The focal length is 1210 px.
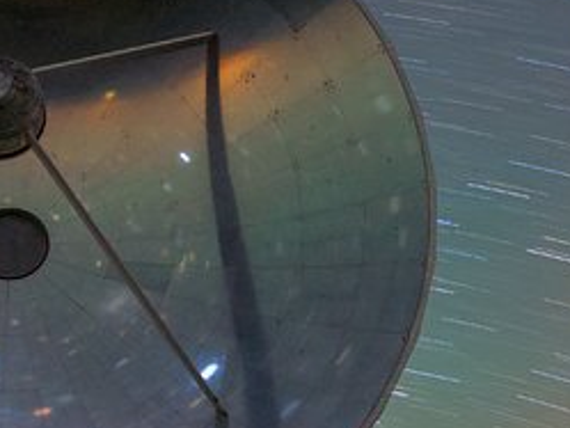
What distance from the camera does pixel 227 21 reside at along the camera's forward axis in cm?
1619

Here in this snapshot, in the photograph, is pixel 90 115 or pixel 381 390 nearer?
pixel 381 390

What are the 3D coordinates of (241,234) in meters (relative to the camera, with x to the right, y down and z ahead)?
(-0.56, 0.27, 15.54)

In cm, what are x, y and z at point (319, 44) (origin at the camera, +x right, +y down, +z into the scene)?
(43, -213, 1550)

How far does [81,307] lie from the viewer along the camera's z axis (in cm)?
1556

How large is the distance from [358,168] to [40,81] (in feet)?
15.2

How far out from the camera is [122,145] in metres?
16.5

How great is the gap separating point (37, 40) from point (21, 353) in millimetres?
4318

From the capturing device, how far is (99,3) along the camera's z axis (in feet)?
53.8

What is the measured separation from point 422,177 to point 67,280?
4.83 meters

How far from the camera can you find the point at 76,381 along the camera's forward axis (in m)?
15.0

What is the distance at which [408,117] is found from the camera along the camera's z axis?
1475cm

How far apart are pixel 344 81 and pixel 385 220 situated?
1.95 meters

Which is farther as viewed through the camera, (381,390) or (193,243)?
(193,243)

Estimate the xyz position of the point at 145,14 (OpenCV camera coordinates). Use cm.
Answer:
(-188, -265, 1644)

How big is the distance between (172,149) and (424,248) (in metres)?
4.10

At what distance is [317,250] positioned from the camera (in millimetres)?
14900

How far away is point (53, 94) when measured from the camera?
16640 mm

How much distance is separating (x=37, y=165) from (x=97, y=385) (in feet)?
10.8

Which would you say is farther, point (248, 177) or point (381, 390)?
point (248, 177)

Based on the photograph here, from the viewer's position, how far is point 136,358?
594 inches
